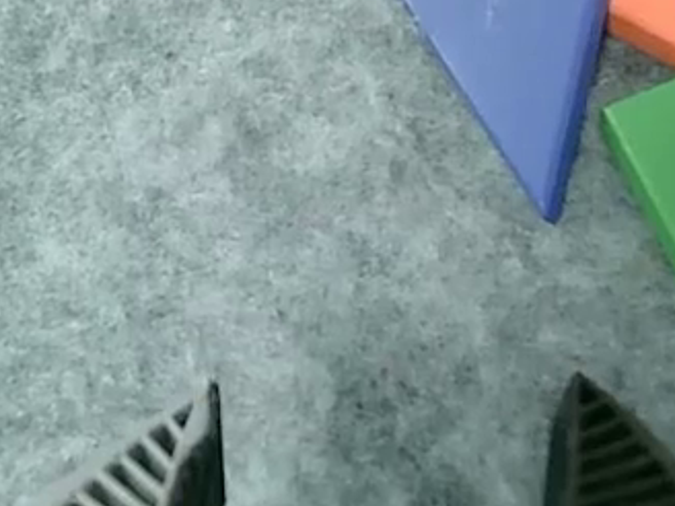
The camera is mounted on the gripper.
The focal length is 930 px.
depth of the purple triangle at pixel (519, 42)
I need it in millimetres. 174
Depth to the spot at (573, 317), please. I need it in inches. 6.5
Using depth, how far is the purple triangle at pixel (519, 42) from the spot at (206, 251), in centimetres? 7.2
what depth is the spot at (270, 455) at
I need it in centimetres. 16.5
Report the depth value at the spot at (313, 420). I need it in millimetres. 166
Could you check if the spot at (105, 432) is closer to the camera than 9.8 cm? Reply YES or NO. NO
